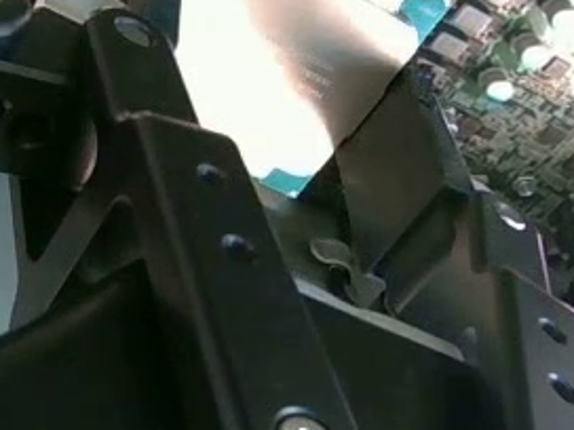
**Question:** Point (222,363) — depth?
**Answer:** Point (222,363) sits 6.8 centimetres from the camera.

**Question:** What depth does the camera see point (370,53) at?
**Answer:** Point (370,53) appears at a camera distance of 14.9 centimetres.

**Question:** Straight-line distance, point (370,53) to point (235,66)?
**Answer:** Point (370,53) and point (235,66) sit about 2.4 centimetres from each other.

**Question:** Camera distance of point (30,60)?
**Answer:** In camera coordinates, point (30,60) has a depth of 10.3 centimetres.

**Question:** From where this photo was taken, how far away is point (161,72)?
**Answer:** Point (161,72) appears at a camera distance of 10.4 centimetres.

**Question:** How far does the camera sit from point (235,66)?
**Answer:** Point (235,66) appears at a camera distance of 14.7 centimetres.

**Question:** In this picture, how far from the camera is point (138,110)?
**Answer:** Along the camera's viewing axis, point (138,110) is 9.5 centimetres out.

**Question:** Point (30,60) is how far from point (161,72)?
**Answer:** Point (161,72) and point (30,60) sit about 1.7 centimetres from each other.

